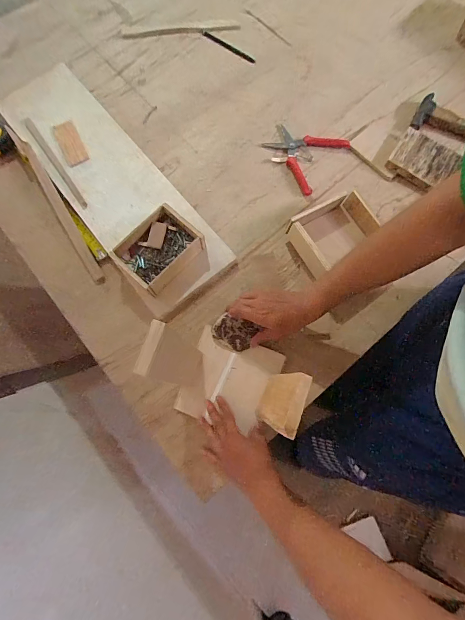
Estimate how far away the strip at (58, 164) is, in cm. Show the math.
Opposite edges: (24, 118), (87, 207)
Actual span ~ 23.3 cm
Apparent span = sqrt((87 - 24)**2 + (207 - 118)**2) = 109 px
Focal length ~ 320 px
Depth = focal length * actual span / apparent span = 320 * 23.3 / 109 = 68.4 cm
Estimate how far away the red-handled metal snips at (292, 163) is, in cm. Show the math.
Opposite edges: (348, 140), (301, 194)
Actual span ~ 15.5 cm
Apparent span = sqrt((348 - 301)**2 + (194 - 140)**2) = 72 px
Depth = focal length * actual span / apparent span = 320 * 15.5 / 72 = 68.9 cm
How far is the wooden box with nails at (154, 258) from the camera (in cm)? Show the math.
Opposite edges: (135, 284), (193, 228)
Actual span ~ 15.5 cm
Apparent span = sqrt((193 - 135)**2 + (284 - 228)**2) = 81 px
Depth = focal length * actual span / apparent span = 320 * 15.5 / 81 = 61.2 cm
